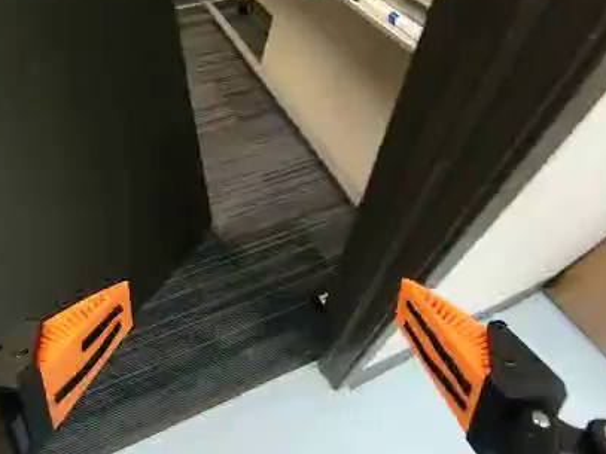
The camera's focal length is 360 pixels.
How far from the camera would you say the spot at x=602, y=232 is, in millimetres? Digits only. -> 834
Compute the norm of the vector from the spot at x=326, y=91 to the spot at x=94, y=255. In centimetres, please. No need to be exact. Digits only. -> 96
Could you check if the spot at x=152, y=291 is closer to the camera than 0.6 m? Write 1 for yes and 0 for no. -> 0
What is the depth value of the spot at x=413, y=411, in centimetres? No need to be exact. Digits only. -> 93
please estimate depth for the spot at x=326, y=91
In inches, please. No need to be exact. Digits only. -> 51
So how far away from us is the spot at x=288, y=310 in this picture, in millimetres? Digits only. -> 1047
